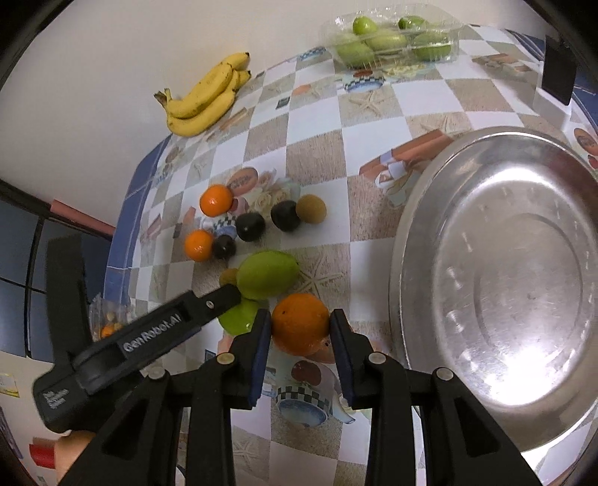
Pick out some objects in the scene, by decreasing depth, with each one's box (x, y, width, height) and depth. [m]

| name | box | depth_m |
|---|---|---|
| yellow banana bunch | [167, 90, 68, 47] | 0.360 |
| black round fruit | [212, 234, 24, 25] | 0.229 |
| black round fruit | [235, 212, 31, 30] | 0.212 |
| black round fruit | [271, 200, 30, 32] | 0.194 |
| brown round fruit | [296, 194, 31, 30] | 0.180 |
| green fruit | [237, 250, 62, 50] | 0.175 |

